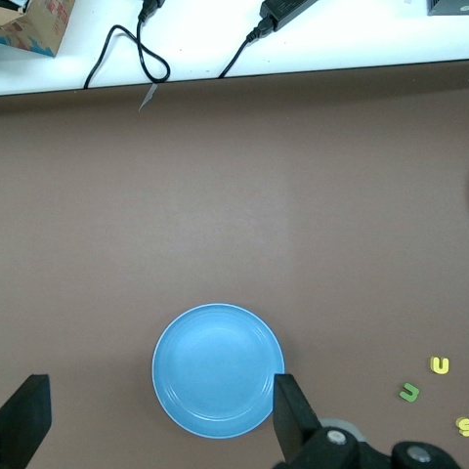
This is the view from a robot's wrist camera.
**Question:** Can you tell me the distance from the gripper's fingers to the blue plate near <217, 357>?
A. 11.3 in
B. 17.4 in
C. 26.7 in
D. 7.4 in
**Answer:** B

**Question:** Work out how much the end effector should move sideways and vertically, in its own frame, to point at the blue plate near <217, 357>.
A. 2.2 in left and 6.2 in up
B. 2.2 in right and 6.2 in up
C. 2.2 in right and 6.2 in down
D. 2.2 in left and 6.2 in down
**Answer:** C

